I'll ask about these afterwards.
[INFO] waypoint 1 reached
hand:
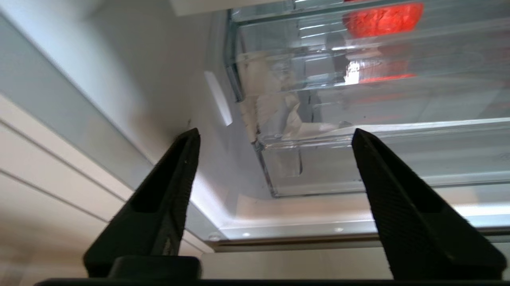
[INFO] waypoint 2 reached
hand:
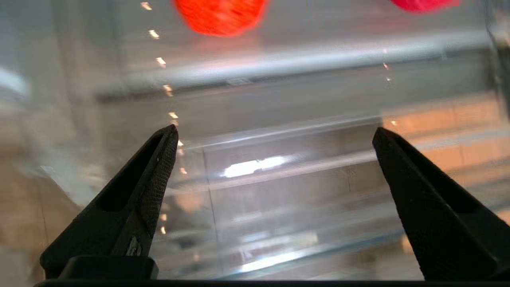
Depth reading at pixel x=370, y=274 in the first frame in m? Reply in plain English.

The camera is 0.223 meters from pixel x=370, y=274 in the first frame.

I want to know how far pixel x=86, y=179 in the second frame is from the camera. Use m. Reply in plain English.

Looks like 0.253 meters.

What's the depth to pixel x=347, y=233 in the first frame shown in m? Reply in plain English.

About 0.228 meters.

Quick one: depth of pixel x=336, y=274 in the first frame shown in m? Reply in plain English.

Pixel x=336, y=274 in the first frame shown sits about 0.224 meters away.

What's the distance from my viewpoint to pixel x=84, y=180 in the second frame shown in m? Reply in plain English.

Maybe 0.252 meters.

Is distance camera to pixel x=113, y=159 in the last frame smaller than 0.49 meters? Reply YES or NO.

YES.

